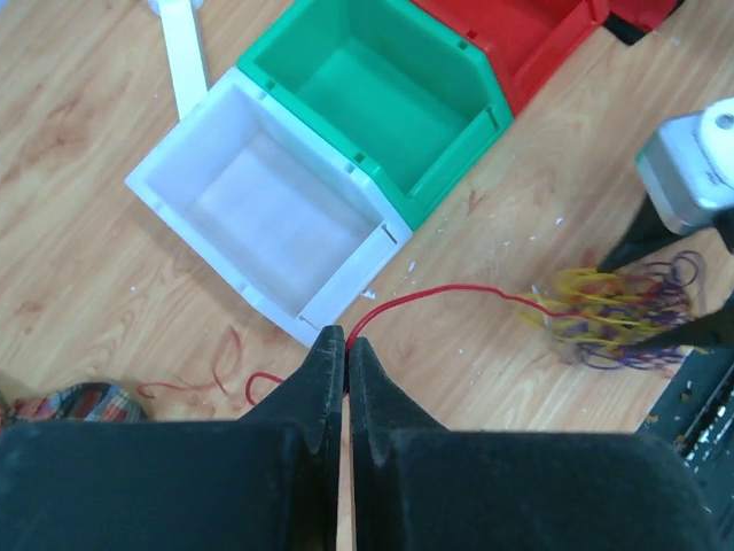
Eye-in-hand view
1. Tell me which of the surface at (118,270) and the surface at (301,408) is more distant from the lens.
The surface at (118,270)
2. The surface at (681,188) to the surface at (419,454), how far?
19.7cm
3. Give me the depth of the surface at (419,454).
3.4cm
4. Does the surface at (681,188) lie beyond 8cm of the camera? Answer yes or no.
Yes
